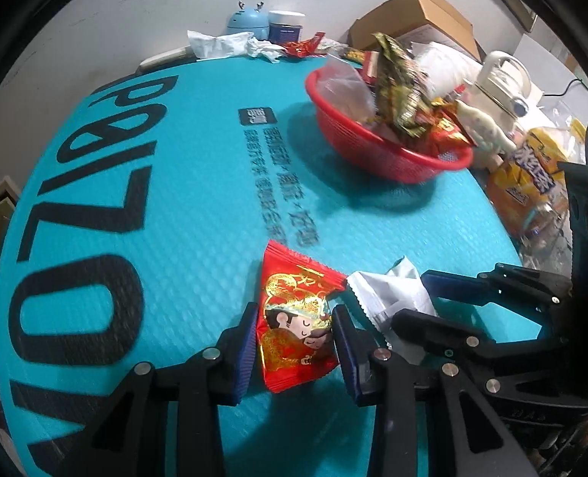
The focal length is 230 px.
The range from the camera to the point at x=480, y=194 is 22.4 cm.
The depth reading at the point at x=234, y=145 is 20.1 cm.
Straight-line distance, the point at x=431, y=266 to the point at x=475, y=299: 5.0 cm.
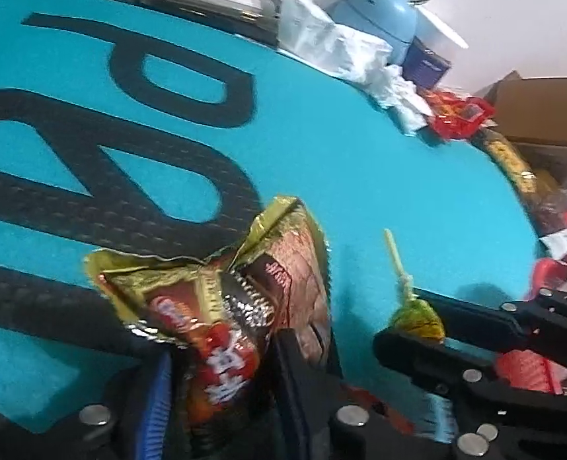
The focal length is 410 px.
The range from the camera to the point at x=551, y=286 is 23.3 cm.
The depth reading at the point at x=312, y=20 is 33.2 cm.
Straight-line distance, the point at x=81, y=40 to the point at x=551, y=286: 35.6 cm.
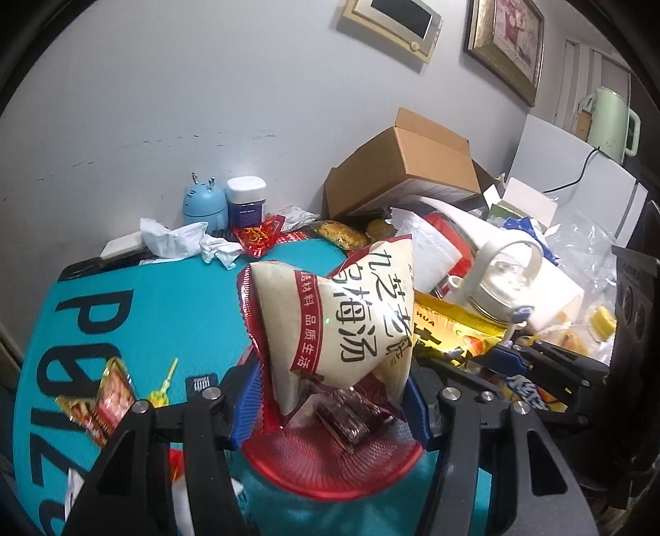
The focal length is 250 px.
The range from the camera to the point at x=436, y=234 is 28.3 cm.
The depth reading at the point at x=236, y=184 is 40.6 cm.
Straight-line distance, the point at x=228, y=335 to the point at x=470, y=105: 82.6 cm.
